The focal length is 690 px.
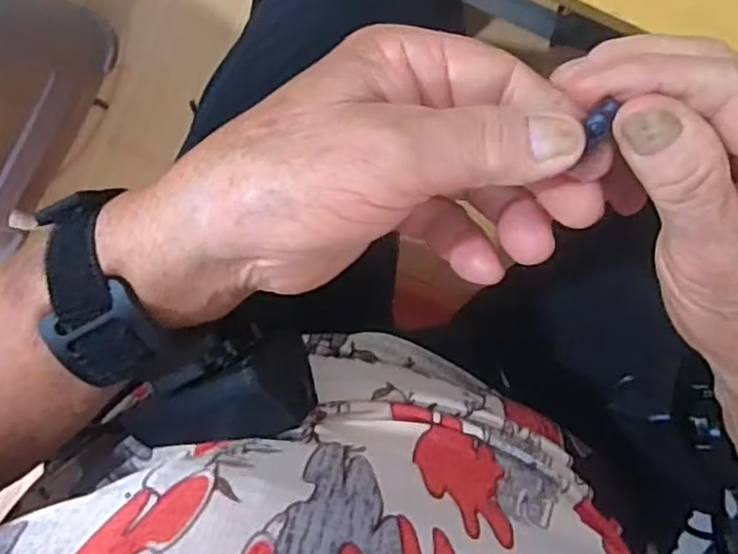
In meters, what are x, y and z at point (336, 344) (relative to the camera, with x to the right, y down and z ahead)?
(-0.016, 0.030, 0.325)

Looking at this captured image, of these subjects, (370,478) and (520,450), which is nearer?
(370,478)

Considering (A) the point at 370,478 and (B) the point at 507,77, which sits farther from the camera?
(A) the point at 370,478

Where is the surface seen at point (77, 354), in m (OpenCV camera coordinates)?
(-0.088, 0.022, 0.210)

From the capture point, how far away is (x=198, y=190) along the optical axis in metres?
0.187

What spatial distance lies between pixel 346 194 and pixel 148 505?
0.330 ft

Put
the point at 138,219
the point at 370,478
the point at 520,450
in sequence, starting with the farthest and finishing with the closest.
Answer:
1. the point at 520,450
2. the point at 370,478
3. the point at 138,219

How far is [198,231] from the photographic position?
189mm

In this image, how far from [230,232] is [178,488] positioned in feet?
0.243

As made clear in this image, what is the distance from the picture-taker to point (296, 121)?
18.5 centimetres

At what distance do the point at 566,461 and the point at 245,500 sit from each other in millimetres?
148

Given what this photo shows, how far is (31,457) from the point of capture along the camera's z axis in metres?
0.254

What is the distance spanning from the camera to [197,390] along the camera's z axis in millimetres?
237

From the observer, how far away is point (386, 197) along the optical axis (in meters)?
0.183

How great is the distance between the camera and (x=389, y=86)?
7.59 inches

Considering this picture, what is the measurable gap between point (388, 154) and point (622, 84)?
0.224 feet

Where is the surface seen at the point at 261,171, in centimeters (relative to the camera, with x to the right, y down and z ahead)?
(-2.9, -2.9, 18.2)

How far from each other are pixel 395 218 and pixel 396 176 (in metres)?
0.013

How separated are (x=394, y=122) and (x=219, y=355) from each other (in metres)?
0.104

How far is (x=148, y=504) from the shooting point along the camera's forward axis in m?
0.194

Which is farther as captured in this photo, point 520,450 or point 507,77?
point 520,450

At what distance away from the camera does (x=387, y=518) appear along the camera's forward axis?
0.695 feet

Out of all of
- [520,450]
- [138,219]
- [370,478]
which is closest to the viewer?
[138,219]
